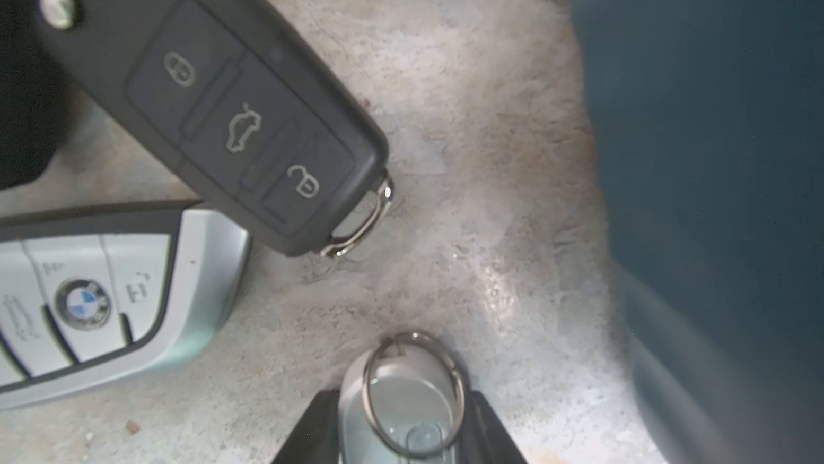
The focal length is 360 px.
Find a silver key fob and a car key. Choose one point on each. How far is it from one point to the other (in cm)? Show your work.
Silver key fob: pixel (411, 381), depth ≈ 8.1 cm
Car key: pixel (57, 303), depth ≈ 7.4 cm
Difference in the image plane ≈ 7.6 cm
Depth difference = 8.1 - 7.4 = 0.7 cm
Straight-line distance = sqrt(difference in the image plane^2 + depth difference^2) = sqrt(7.6^2 + 0.7^2) = 7.6 cm
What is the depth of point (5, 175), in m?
0.07
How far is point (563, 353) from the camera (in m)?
0.09
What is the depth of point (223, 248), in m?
0.07
